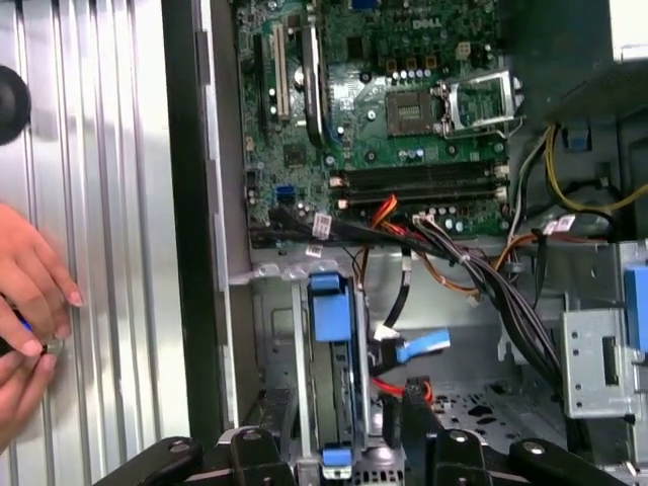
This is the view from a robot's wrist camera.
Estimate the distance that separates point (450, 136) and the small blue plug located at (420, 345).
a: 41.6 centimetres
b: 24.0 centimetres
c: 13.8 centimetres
b
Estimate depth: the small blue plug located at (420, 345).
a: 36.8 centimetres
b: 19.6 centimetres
b
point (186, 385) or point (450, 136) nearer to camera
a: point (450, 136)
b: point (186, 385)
b
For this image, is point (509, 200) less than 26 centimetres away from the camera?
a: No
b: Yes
a
